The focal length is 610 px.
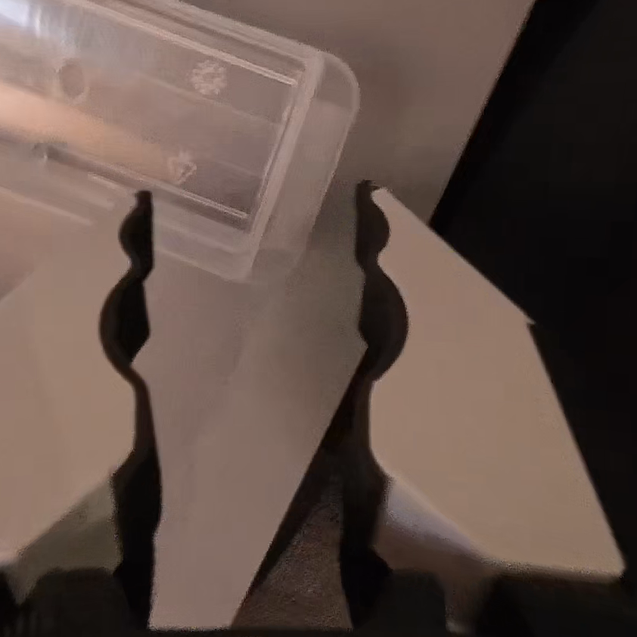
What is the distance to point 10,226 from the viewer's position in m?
0.178

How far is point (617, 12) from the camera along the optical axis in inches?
6.54

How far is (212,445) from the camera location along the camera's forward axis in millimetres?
207

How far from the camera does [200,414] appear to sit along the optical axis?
203 mm

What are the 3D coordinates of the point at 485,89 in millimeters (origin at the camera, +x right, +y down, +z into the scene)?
(46, -66, 170)

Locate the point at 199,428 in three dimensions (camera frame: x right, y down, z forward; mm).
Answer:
(-41, 35, 205)

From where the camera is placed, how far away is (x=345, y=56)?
6.52 inches

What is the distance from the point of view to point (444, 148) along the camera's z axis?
176 millimetres

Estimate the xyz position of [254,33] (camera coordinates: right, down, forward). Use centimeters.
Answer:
(-1.8, -8.1, 16.2)

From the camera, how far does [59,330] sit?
8.8 centimetres

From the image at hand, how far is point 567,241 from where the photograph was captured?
0.188 metres

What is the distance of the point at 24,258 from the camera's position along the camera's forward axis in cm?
18.2
